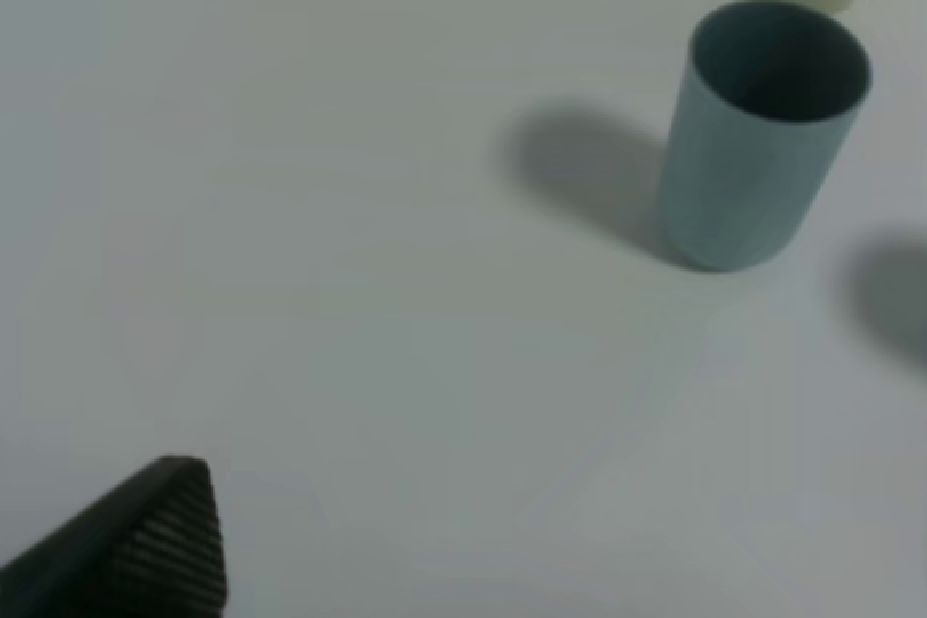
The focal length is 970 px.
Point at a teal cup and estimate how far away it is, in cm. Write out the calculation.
Location: (777, 82)
Edge pixels: (733, 269), (794, 6)
Apparent size = sqrt((794 - 733)^2 + (269 - 6)^2) = 270 px
True size: about 10.7 cm
Distance from the camera = focal length * true size / apparent size = 970 * 10.7 / 270 = 38.4 cm
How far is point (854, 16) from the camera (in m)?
0.539
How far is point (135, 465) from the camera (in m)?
0.346
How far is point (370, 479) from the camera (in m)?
0.346
